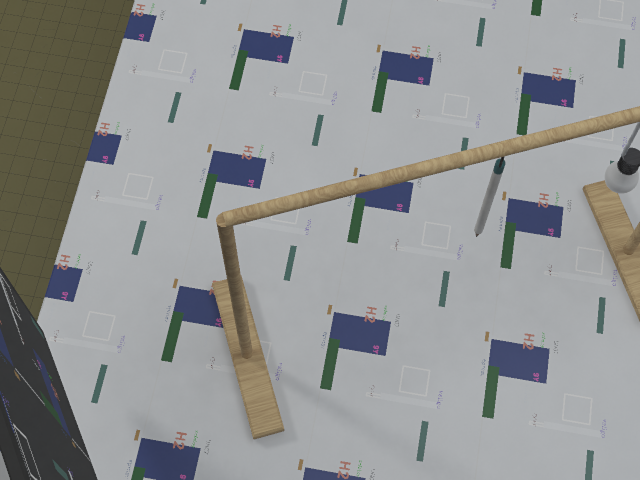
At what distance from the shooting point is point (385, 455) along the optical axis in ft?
3.327

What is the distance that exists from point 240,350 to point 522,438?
27.6 centimetres

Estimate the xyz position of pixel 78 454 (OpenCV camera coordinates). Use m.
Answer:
(-0.189, 0.167, 0.855)

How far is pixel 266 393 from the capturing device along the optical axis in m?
1.025

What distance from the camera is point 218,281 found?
107.3cm

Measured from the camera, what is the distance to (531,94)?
1.176m

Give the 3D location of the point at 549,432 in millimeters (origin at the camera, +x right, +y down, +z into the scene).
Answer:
(215, 180, 1024)

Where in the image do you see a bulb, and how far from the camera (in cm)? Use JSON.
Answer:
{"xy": [623, 172], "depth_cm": 87.9}

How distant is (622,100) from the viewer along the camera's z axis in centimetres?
117.4

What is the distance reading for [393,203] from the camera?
1121 mm

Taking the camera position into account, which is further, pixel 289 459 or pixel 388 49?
pixel 388 49

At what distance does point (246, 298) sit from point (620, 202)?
0.390 meters

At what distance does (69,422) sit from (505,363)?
416 mm

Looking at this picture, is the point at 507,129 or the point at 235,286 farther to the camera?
the point at 507,129

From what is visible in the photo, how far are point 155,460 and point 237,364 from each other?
0.380ft

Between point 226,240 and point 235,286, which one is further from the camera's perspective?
point 235,286

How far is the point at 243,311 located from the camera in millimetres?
928

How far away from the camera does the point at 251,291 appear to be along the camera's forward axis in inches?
42.53
